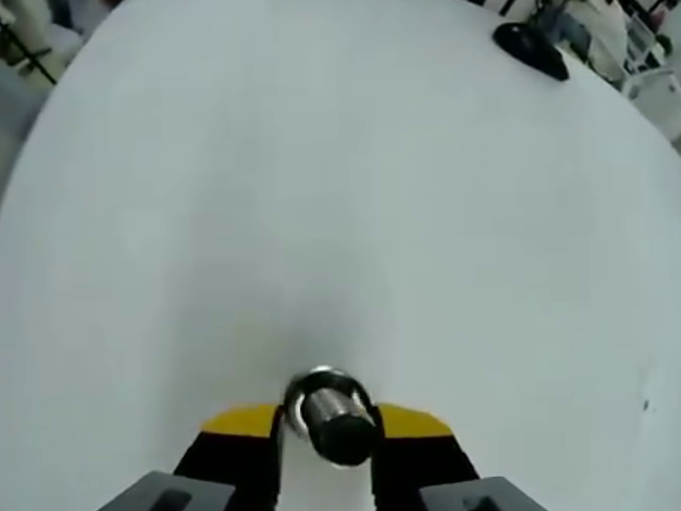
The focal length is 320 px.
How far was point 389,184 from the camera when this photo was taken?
179 millimetres

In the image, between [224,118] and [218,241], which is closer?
[218,241]

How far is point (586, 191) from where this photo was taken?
22.2 cm

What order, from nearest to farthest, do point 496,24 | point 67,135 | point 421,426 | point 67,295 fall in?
point 421,426
point 67,295
point 67,135
point 496,24

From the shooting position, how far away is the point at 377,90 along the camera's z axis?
200 mm

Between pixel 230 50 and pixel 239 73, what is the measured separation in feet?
0.105

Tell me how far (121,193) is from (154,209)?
1.07 inches

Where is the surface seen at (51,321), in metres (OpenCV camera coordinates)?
(-0.163, 0.036, 0.120)

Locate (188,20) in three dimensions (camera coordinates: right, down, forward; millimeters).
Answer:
(-127, -209, 197)

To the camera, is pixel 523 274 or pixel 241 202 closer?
pixel 241 202

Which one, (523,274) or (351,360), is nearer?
(351,360)

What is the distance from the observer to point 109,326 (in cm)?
12.9

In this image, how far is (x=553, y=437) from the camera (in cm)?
15.7

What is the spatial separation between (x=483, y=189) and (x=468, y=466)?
172mm

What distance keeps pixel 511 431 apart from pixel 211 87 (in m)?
0.293

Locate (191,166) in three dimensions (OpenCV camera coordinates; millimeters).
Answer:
(-83, -51, 160)

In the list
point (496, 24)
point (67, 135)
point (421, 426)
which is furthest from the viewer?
point (496, 24)

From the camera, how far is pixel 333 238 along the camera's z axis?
0.537ft

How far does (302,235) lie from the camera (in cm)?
16.1

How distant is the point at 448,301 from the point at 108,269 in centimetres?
18.7

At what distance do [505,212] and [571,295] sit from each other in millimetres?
82

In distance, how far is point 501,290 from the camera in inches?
6.89

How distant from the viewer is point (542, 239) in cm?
19.3
